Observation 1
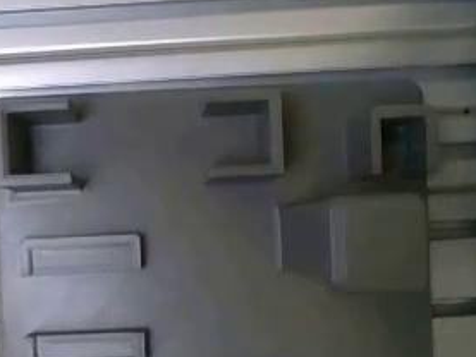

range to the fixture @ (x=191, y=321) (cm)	32.8
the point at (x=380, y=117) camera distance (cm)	31.0
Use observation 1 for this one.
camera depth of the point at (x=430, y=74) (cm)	36.0
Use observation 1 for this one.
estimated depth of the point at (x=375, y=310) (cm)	34.0
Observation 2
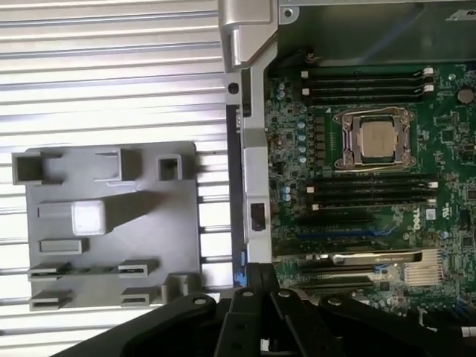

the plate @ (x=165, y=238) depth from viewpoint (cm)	37.3
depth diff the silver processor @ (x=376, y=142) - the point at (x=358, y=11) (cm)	12.7
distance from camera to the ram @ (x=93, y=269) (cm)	36.9
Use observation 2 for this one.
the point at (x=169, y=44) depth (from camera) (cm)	37.7
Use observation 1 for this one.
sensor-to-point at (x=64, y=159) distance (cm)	33.0
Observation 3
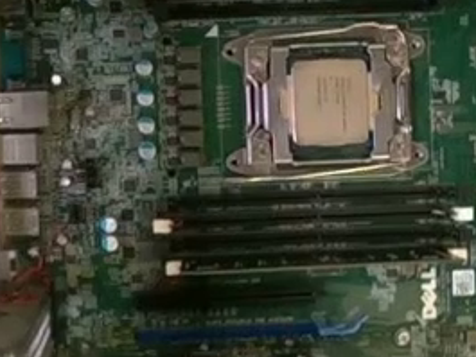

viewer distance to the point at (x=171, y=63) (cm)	35.5
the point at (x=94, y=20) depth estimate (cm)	34.9
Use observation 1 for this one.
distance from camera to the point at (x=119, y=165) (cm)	33.1
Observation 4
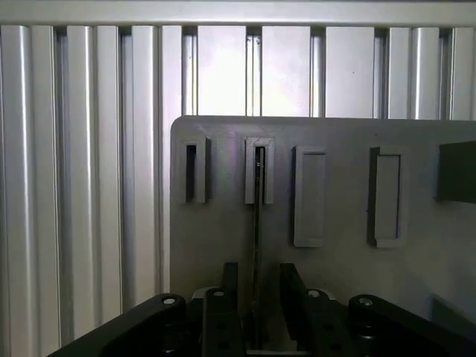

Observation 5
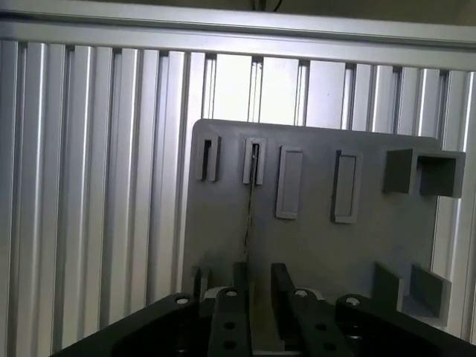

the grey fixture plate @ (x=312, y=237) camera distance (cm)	24.2
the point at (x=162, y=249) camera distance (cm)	25.0
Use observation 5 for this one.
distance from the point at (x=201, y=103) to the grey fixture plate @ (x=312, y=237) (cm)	14.7
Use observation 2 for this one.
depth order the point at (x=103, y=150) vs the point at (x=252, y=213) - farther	point at (x=103, y=150)
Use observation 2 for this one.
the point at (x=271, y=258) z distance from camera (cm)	21.0
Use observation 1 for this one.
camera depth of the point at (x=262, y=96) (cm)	30.5
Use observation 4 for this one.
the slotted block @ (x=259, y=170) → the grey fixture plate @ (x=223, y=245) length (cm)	5.3
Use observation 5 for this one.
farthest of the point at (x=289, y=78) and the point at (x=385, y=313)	point at (x=289, y=78)
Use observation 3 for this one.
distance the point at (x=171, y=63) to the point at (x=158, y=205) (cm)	7.2
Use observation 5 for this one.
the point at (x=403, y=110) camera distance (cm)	24.8
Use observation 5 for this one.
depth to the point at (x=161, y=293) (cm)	25.1
